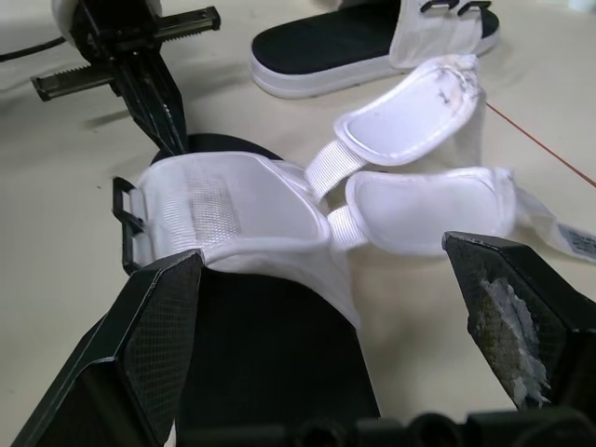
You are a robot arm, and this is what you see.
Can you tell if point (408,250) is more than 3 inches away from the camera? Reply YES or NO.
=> YES
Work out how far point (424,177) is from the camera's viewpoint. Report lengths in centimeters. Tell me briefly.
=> From where the picture was taken, point (424,177) is about 17.7 centimeters away.
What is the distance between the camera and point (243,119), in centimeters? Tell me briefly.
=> Point (243,119) appears at a camera distance of 25.5 centimeters.
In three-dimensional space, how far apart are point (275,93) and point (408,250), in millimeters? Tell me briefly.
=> Measured in 3D, the distance from point (275,93) to point (408,250) is 173 millimeters.
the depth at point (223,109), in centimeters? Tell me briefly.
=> Seen from the camera, point (223,109) lies at a depth of 26.0 centimeters.
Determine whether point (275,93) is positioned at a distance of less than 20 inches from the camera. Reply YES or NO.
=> YES
